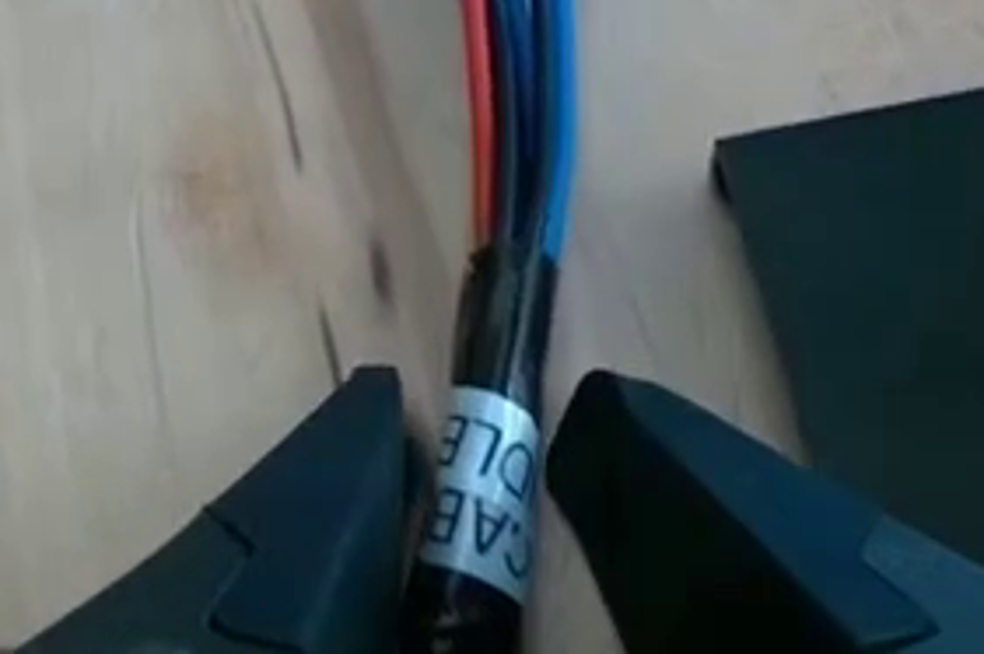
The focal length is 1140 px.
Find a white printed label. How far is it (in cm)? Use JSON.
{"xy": [481, 526], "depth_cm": 9.6}
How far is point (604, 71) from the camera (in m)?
0.12
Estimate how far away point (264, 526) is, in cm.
7.0
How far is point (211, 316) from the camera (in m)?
0.11
